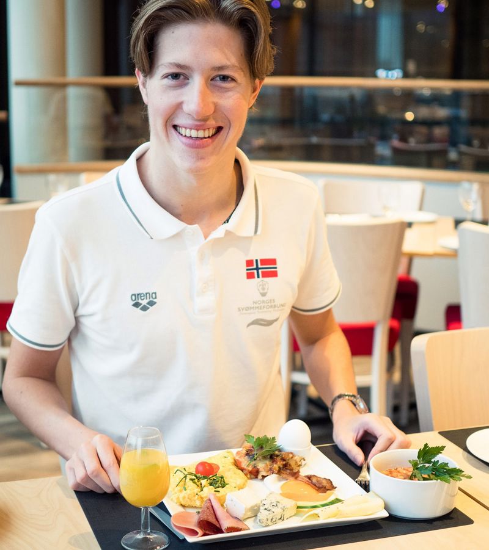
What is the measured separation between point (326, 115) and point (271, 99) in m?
0.41

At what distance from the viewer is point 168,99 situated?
145 centimetres

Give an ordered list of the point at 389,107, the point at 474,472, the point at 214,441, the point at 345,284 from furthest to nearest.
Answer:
the point at 389,107
the point at 345,284
the point at 214,441
the point at 474,472

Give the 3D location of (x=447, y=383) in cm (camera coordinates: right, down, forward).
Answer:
(43, 23, 171)

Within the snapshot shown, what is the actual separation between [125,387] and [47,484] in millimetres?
303

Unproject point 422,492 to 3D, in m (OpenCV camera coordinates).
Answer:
(0.25, 0.31, 1.15)

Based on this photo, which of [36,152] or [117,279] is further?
[36,152]

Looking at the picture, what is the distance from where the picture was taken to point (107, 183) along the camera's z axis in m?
1.55

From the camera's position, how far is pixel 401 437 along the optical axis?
135 centimetres

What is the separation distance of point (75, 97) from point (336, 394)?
14.9 ft

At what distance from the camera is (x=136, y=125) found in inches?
235

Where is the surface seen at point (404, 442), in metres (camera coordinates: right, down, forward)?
(0.27, 0.28, 1.35)

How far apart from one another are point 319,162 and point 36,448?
328cm

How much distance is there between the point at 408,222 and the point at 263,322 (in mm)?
2383

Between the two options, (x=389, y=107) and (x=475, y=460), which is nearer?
(x=475, y=460)

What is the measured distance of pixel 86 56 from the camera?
21.9 feet

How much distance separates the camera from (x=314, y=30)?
664 centimetres

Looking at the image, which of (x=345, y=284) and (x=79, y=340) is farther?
(x=345, y=284)

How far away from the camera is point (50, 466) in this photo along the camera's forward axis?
3.11m

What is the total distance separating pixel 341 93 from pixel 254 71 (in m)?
4.30

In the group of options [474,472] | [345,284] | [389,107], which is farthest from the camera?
[389,107]

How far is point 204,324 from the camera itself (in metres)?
1.51

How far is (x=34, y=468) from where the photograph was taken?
10.1 ft
